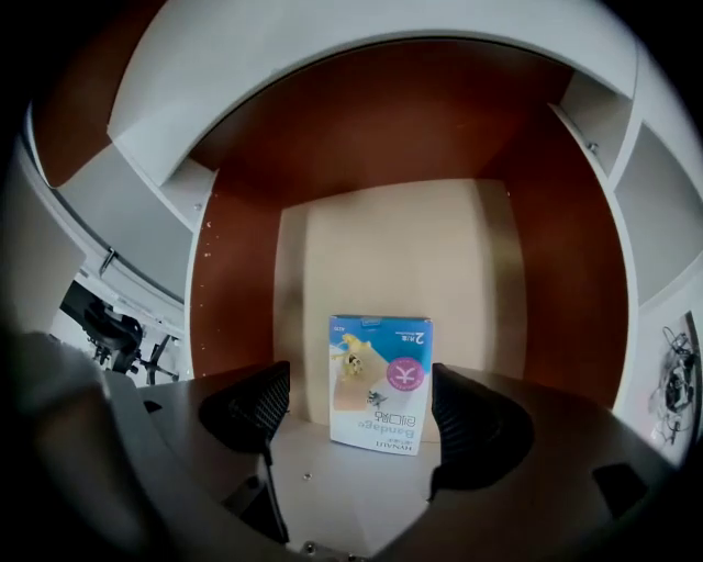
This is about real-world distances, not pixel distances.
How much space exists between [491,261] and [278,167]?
227 millimetres

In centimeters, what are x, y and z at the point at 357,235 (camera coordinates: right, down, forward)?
(0.2, -5.0, 18.3)

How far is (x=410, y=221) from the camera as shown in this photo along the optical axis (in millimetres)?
169

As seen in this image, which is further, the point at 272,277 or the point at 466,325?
the point at 272,277

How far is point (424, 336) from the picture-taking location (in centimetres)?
13.4

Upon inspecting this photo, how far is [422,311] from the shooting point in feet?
0.51

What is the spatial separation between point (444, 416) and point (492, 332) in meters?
0.12

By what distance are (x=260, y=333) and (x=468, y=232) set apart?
25.3cm

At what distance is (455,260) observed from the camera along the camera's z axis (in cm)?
15.2

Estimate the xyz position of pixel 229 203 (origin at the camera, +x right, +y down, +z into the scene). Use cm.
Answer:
(-12.3, -7.4, 13.0)

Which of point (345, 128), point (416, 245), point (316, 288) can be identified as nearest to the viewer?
point (345, 128)

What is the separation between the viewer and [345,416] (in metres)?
0.15

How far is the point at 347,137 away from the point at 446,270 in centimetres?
14.8

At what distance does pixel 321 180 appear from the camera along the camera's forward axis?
16.0 centimetres

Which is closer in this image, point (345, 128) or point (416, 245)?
point (345, 128)

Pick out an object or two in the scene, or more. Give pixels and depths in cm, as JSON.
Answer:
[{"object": "open desk drawer", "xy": [385, 242], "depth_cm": 17.4}]

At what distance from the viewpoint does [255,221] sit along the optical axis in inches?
6.46

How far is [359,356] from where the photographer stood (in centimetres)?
14.9
